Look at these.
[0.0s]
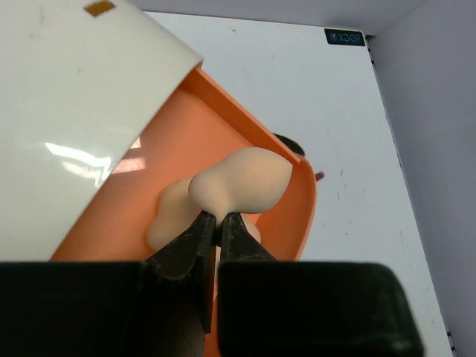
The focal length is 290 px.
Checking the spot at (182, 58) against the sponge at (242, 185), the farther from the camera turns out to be the spot at (182, 58).
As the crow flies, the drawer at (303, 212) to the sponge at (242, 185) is 3.4 in.
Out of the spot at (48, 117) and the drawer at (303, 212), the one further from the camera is the drawer at (303, 212).
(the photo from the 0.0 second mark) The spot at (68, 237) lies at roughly 7.3 in from the camera.
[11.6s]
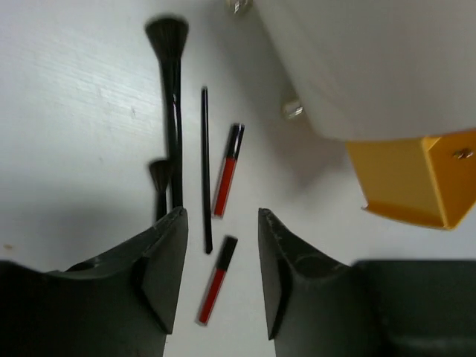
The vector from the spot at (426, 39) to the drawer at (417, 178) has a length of 4.1 in.
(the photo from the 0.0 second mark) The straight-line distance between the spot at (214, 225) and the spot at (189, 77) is 5.5 in.
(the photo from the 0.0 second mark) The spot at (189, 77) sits 8.8 in from the camera.
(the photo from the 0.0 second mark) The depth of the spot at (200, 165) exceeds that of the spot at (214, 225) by 4.2 in.
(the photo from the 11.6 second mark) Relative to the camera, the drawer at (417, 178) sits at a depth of 8.6 in.
